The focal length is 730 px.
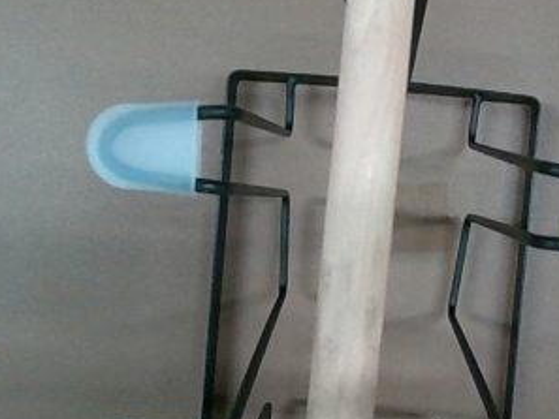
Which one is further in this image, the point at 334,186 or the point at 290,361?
the point at 290,361

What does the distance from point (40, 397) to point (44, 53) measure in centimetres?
14.8

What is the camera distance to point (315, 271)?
31.6 cm

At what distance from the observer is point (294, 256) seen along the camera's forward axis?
317 millimetres

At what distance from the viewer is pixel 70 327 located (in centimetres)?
33.1

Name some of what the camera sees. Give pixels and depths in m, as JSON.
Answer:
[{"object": "wooden rod", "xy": [349, 292], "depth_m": 0.141}]

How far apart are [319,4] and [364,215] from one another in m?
0.196

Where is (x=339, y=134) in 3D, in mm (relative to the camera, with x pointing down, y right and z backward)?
(-15, 12, -144)

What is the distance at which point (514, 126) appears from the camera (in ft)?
0.994

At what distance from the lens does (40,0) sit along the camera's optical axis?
33.3cm

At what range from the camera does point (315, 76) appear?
313 mm

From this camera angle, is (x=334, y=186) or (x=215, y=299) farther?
(x=215, y=299)

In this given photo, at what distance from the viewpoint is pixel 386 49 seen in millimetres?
140

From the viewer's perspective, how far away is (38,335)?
1.093 ft

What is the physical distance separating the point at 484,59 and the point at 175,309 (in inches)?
6.72

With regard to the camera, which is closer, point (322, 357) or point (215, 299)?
point (322, 357)

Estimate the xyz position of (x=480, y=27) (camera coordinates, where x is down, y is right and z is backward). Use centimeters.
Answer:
(-7.9, 8.6, -30.5)

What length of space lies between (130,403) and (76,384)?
0.025 meters
